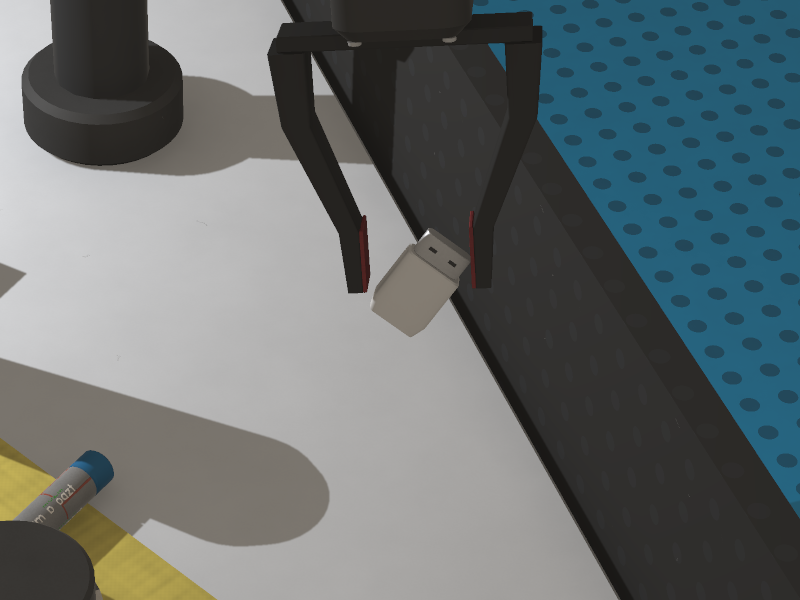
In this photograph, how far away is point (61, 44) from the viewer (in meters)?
1.411

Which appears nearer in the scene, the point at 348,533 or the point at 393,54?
the point at 348,533

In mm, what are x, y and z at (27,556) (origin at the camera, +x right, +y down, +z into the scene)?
(-147, 101, 1017)

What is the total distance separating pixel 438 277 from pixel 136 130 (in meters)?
0.488

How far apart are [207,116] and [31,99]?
0.106m

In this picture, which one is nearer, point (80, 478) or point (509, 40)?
point (509, 40)

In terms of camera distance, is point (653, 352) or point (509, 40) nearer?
point (509, 40)

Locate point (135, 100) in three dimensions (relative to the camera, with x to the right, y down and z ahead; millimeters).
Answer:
(-146, -110, 1423)

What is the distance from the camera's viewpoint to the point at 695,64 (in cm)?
300.5

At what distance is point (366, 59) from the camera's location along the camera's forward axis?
1.454 meters

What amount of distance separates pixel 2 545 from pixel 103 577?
6.75 inches

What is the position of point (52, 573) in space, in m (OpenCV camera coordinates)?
(-0.136, 0.107, 1.011)

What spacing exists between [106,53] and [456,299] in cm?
23.5

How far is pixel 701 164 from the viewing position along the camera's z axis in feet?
9.364

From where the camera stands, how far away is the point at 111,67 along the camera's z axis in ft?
4.631

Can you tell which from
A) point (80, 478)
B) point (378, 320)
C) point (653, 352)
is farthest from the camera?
point (378, 320)

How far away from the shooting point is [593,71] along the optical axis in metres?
2.986

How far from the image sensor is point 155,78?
1.440 m

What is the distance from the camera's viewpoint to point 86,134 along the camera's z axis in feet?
4.646

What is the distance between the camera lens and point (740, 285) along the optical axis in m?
2.692

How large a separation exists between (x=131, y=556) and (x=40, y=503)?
49 mm

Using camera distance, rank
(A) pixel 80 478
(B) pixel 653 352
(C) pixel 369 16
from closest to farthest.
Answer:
(C) pixel 369 16 < (B) pixel 653 352 < (A) pixel 80 478

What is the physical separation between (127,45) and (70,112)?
49mm
